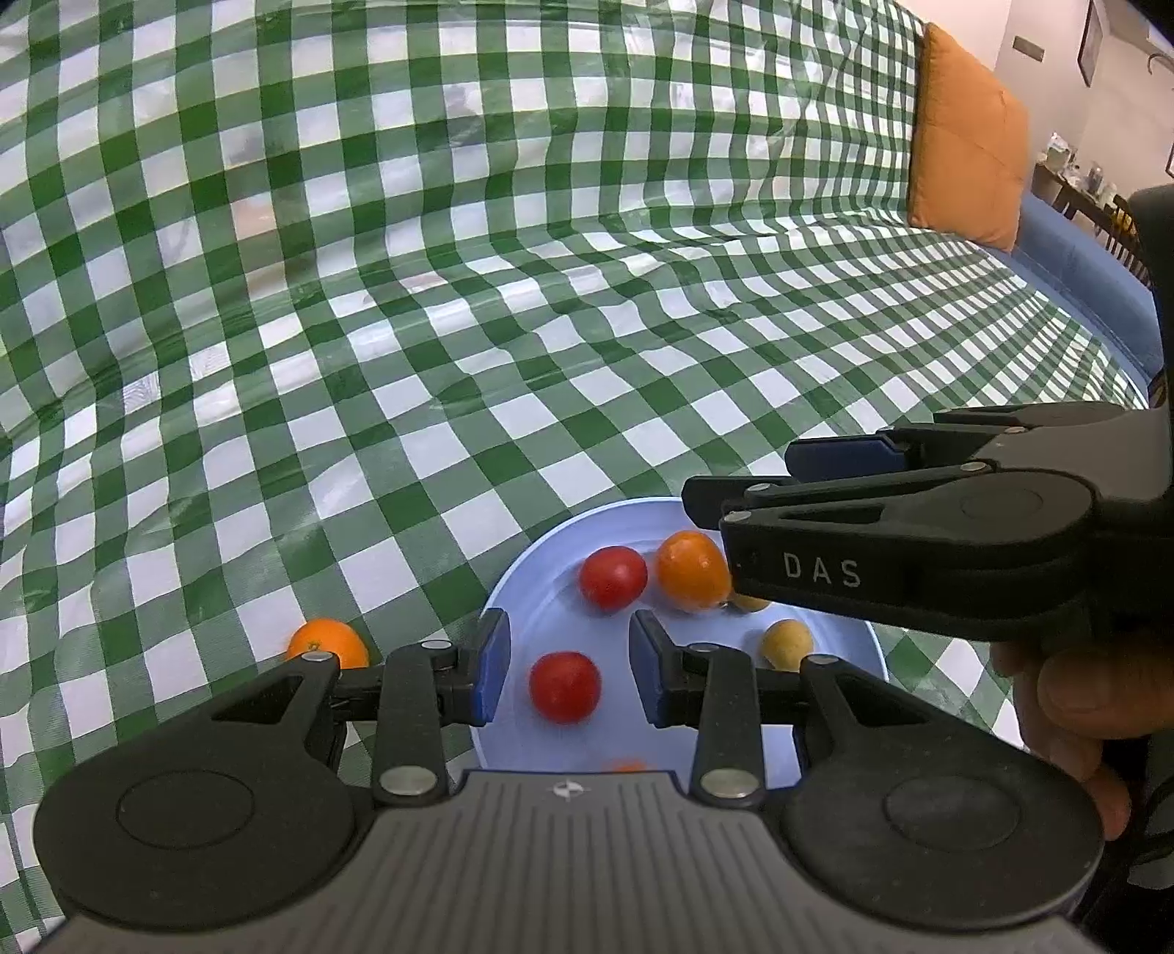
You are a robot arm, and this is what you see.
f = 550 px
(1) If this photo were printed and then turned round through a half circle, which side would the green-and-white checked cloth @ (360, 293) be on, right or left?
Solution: right
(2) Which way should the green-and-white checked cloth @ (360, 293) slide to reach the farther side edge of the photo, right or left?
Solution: right
